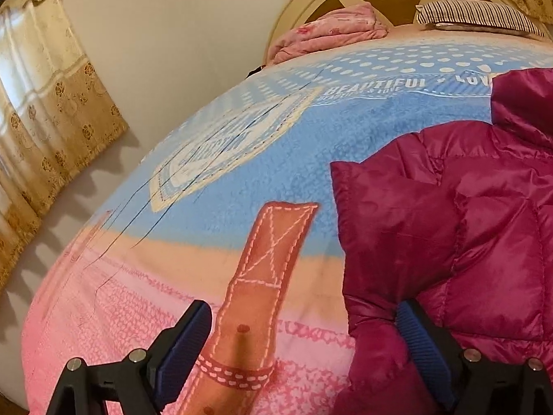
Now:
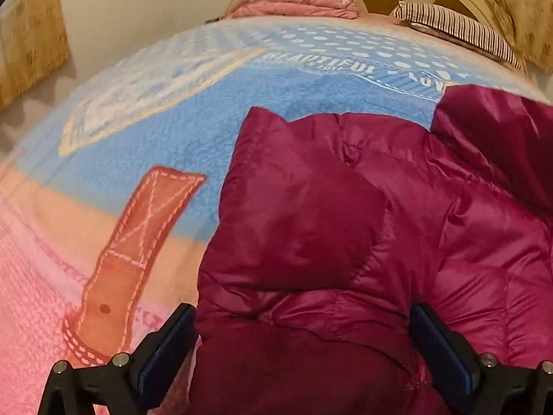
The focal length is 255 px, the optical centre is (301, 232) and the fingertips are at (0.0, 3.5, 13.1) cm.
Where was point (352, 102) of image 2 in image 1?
[420, 117]
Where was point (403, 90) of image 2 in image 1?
[457, 94]
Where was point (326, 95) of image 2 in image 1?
[396, 116]
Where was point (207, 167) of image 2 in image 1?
[317, 196]
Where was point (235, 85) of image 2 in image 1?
[312, 123]
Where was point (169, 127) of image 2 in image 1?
[267, 169]
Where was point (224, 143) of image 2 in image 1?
[325, 173]
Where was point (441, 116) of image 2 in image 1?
[498, 108]
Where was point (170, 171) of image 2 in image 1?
[284, 205]
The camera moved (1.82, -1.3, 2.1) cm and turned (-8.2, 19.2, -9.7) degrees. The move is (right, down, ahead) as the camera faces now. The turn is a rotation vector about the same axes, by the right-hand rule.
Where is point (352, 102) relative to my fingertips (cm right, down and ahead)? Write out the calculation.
Same point in image 1: (420, 117)
Lens distortion: too large to triangulate
Estimated depth ≈ 20.3 cm
Right of the camera ≈ 4.5 cm
Down from the camera ≈ -11.5 cm
From the fingertips = (right, down, depth) - fingertips = (4.5, -11.5, 20.3) - (0.0, 3.5, 13.1) = (4.5, -15.0, 7.2) cm
Between the fingers? no
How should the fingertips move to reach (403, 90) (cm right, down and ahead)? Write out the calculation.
Same point in image 1: (457, 94)
Lens distortion: too large to triangulate
Estimated depth ≈ 23.6 cm
Right of the camera ≈ 11.4 cm
Down from the camera ≈ -15.8 cm
From the fingertips = (right, down, depth) - fingertips = (11.4, -15.8, 23.6) - (0.0, 3.5, 13.1) = (11.4, -19.3, 10.5) cm
Between the fingers? no
